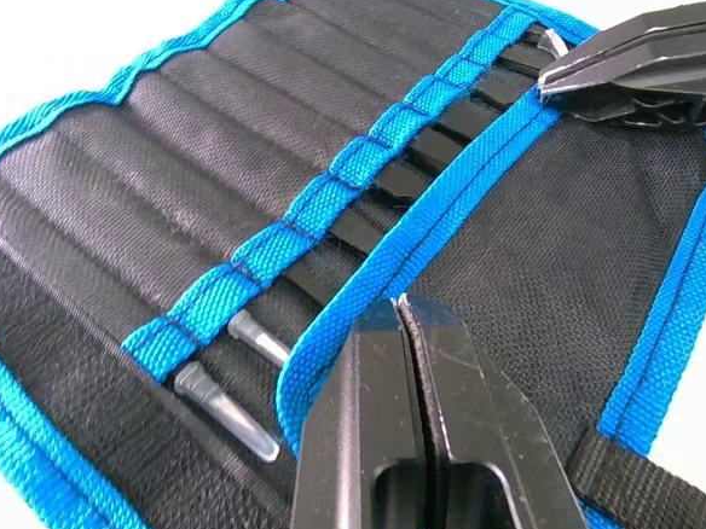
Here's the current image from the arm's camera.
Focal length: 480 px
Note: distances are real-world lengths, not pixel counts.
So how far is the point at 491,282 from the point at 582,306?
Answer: 0.9 in
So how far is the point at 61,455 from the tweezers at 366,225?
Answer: 3.2 in
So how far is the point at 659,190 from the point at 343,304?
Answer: 4.0 in
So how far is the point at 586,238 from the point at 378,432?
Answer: 3.7 in
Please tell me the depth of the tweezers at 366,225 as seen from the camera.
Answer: 4.8 in
